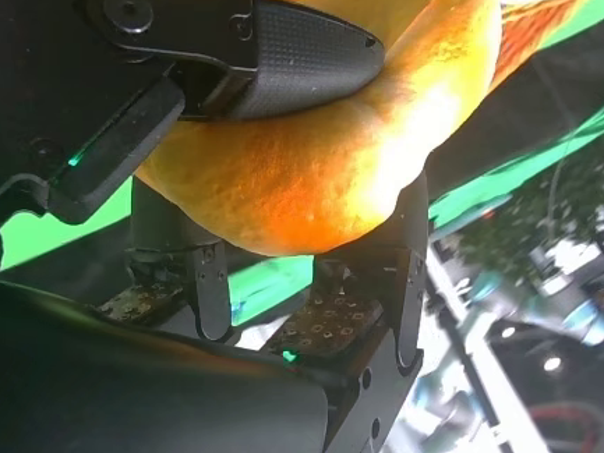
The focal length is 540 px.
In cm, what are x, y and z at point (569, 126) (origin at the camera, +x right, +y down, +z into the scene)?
(50.3, -18.9, 99.4)

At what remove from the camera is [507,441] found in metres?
0.87

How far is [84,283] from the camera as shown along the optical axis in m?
0.81

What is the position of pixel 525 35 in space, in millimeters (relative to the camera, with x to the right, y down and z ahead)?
(165, -141, 393)

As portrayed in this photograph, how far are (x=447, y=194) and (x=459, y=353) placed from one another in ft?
0.93

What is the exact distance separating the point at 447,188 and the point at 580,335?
558mm

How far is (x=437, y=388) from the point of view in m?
1.70

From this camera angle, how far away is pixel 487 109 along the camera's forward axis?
1001 mm

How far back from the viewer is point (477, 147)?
0.99 metres

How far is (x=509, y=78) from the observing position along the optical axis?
39.67 inches

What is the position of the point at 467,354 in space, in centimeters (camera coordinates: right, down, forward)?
(27.7, 21.4, 88.3)

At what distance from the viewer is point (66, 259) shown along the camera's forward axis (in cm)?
82.2

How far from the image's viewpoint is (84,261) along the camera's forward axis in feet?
2.70

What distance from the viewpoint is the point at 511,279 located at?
1569 millimetres
